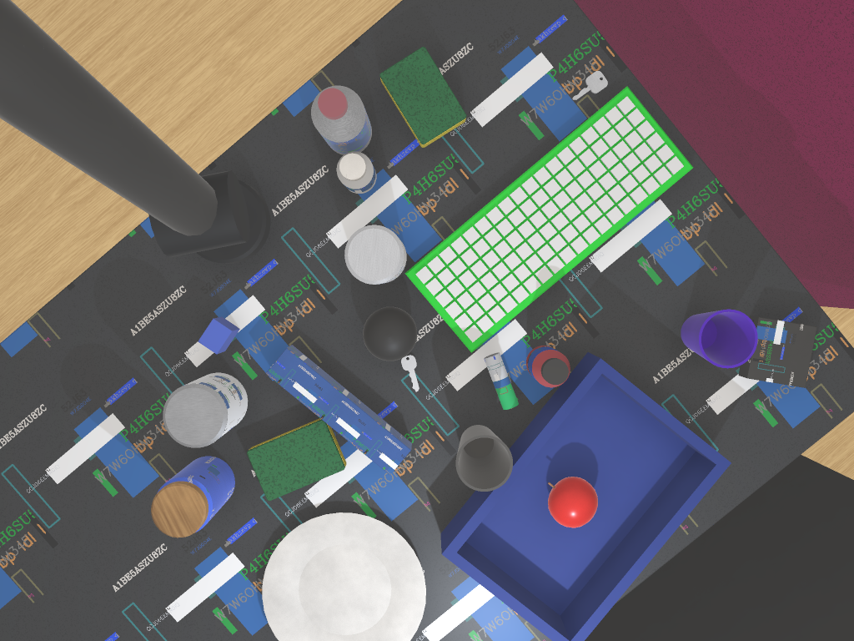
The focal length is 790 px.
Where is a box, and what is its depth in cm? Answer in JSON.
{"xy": [339, 409], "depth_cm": 96.4}
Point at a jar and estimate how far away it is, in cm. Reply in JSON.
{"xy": [193, 497], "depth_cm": 88.0}
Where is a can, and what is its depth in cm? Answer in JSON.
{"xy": [204, 410], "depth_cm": 89.5}
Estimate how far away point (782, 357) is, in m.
0.97
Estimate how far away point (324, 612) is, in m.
1.02
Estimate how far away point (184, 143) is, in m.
1.75
